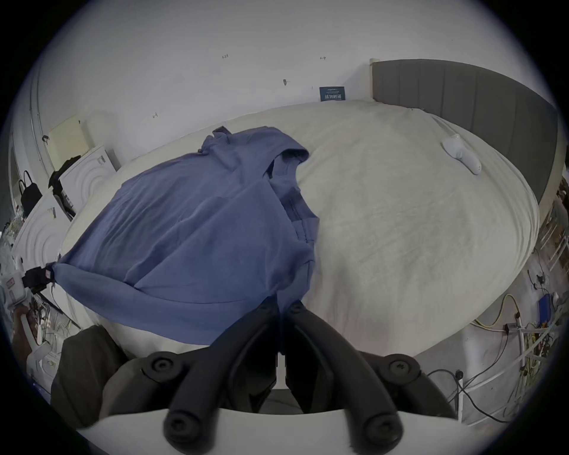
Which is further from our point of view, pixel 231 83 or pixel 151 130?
pixel 151 130

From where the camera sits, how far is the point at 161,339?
0.118m

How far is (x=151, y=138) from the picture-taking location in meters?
0.948

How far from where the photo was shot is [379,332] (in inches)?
3.70

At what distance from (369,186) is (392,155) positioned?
12.0 cm

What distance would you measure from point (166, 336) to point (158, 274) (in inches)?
2.71

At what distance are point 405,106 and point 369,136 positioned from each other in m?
0.611

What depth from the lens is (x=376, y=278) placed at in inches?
4.74

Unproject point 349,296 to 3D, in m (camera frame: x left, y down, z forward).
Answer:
(-0.050, 0.053, 0.116)

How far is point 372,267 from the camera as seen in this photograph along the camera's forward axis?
0.127 meters

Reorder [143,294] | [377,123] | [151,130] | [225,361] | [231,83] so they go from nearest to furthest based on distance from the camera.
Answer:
[225,361] < [143,294] < [377,123] < [231,83] < [151,130]

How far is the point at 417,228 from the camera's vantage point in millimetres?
142

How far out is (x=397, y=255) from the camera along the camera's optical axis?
0.423 feet

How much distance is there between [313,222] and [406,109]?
78.4 cm

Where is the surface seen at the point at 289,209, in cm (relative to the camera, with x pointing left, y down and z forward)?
(-0.5, -2.0, 18.3)

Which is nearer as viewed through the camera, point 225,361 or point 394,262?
point 225,361

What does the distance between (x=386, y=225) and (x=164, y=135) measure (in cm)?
149.5

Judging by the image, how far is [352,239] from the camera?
0.149m

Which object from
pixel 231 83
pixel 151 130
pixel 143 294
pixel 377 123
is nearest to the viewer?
pixel 143 294

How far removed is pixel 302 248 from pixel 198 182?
0.772 ft

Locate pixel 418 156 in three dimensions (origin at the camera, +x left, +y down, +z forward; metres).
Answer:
(-0.256, -0.136, 0.236)

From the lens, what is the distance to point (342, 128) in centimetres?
35.1

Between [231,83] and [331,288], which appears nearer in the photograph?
[331,288]
